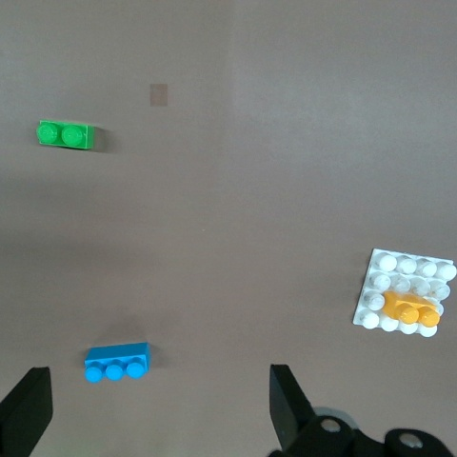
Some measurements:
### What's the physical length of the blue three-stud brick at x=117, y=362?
10.2 cm

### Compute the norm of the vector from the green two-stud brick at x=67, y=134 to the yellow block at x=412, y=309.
54.4 cm

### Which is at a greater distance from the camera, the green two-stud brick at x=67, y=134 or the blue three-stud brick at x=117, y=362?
The blue three-stud brick

